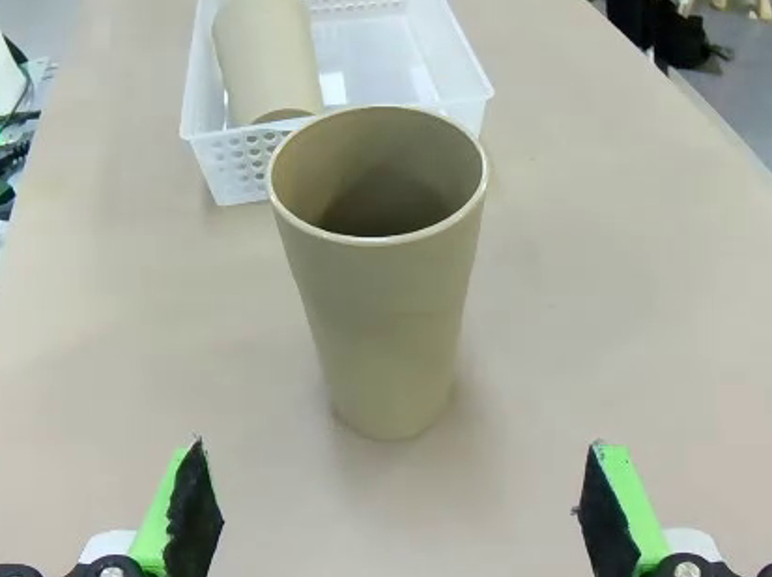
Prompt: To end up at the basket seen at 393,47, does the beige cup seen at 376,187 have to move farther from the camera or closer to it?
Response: Farther

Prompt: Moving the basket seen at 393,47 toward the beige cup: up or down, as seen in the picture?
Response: Down

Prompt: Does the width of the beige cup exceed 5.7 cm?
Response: Yep

